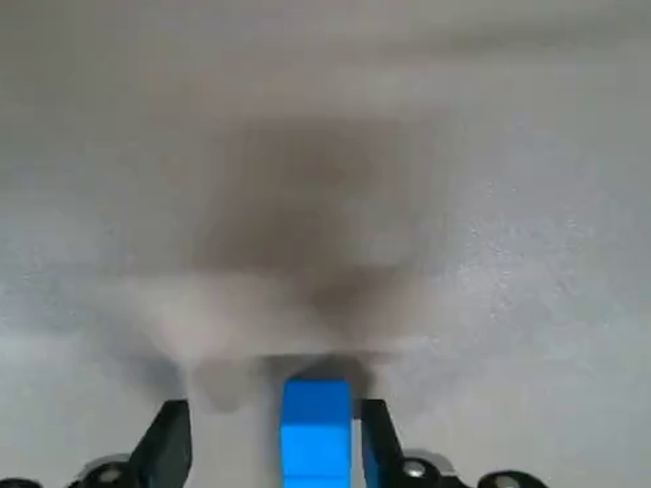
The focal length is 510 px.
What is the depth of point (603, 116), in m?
0.123
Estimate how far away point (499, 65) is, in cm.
12.0
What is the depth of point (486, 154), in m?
0.128
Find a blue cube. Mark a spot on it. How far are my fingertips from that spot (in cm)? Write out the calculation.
Where the fingertips would meet: at (278, 416), depth ≈ 15.6 cm
Blue cube: at (317, 426), depth ≈ 13.0 cm
Ahead = object depth - fingertip depth = 13.0 - 15.6 = -2.6 cm
Right of the fingertips ≈ 1.1 cm
Down from the fingertips ≈ -0.6 cm
Total distance = √(ahead² + right² + down²) = √((-2.6)² + 1.1² + (-0.6)²) = 2.9 cm
